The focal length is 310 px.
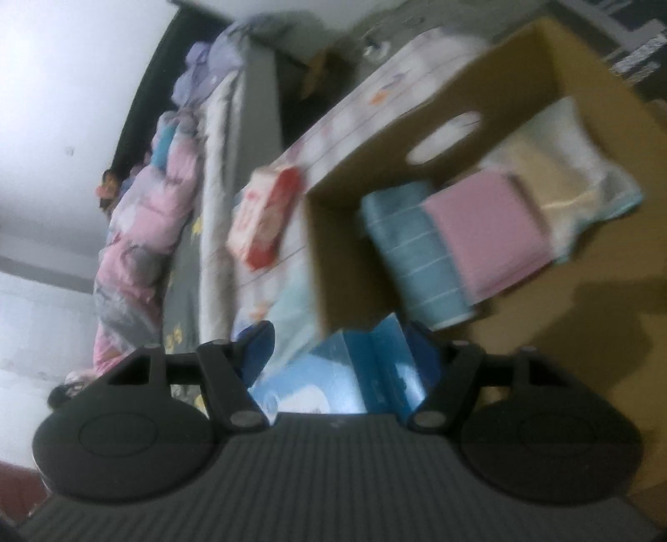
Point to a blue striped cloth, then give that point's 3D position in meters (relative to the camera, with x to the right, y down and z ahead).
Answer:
(417, 267), at (0.074, 0.007, 0.289)

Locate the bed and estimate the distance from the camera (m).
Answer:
[217, 187], 0.761 m

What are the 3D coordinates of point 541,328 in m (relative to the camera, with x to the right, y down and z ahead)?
(0.171, 0.058, 0.218)

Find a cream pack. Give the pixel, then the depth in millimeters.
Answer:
(554, 166), 214 millimeters

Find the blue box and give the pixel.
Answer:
[354,370]

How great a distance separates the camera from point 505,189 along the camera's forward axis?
0.816 ft

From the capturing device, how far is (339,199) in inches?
12.65

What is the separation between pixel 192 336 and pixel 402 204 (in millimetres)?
594

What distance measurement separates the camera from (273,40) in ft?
4.62

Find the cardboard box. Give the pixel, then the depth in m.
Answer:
[333,249], 0.302 m

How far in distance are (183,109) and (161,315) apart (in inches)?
39.68

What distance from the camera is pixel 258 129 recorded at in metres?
1.01

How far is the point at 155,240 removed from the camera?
976 millimetres

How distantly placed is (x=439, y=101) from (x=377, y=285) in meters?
0.19

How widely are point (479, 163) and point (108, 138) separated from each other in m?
2.56

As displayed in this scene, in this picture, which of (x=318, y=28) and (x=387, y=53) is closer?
(x=387, y=53)

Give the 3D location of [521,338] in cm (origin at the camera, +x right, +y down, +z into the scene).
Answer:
(15.6, 6.7, 22.7)

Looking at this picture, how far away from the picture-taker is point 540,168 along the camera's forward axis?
225 millimetres

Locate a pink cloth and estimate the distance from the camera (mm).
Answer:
(487, 233), 253 mm

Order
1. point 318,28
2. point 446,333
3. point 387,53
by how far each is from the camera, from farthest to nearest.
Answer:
point 318,28 > point 387,53 > point 446,333

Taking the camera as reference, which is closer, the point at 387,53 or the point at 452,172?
the point at 452,172

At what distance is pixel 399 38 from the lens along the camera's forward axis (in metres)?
1.12

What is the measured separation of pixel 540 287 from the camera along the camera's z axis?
23.0 centimetres
